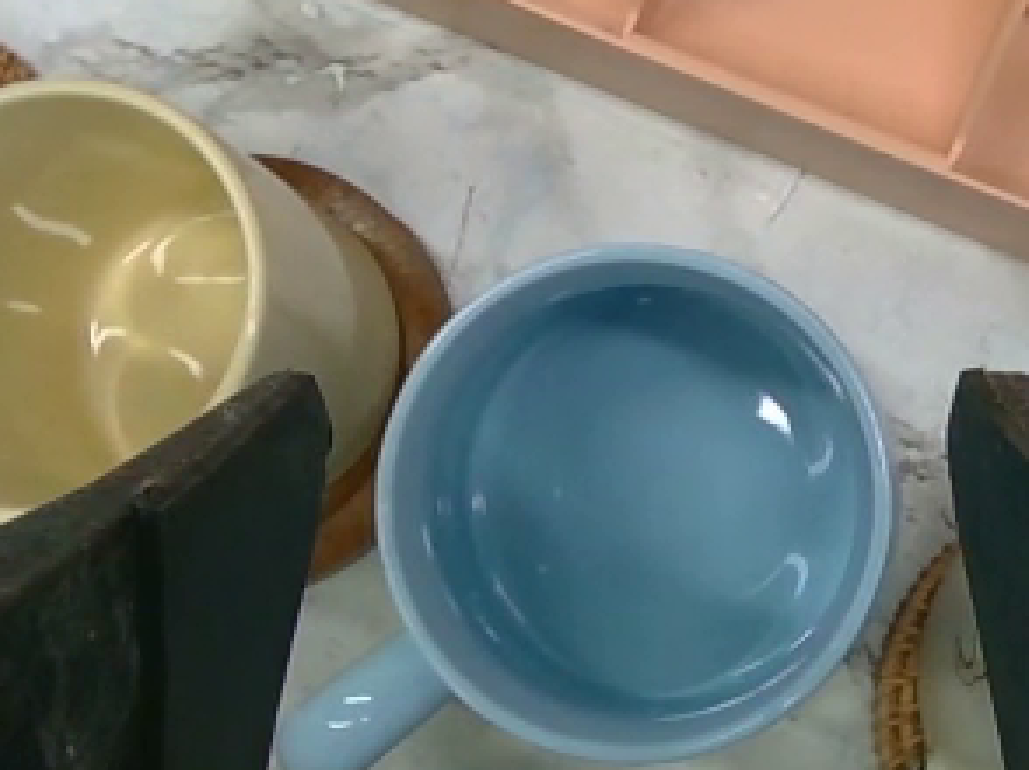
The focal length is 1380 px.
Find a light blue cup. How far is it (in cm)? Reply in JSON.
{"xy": [635, 498], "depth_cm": 32.2}
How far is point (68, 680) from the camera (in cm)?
8.6
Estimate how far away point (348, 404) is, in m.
0.298
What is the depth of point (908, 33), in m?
0.332
